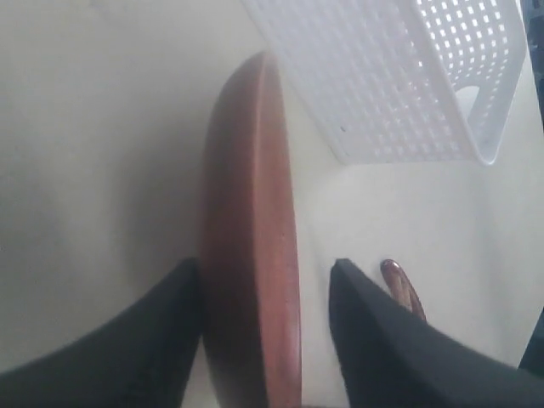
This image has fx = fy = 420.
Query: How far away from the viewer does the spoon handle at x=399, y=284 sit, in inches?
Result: About 12.2 inches from the camera.
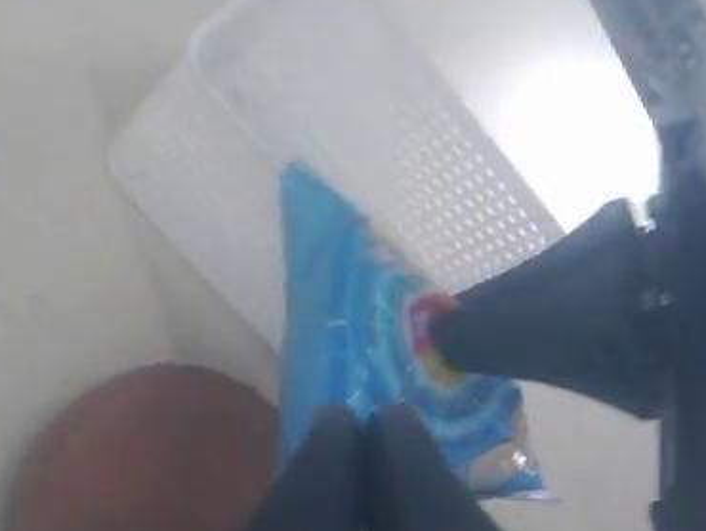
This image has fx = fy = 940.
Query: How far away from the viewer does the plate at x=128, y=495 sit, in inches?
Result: About 15.5 inches from the camera.
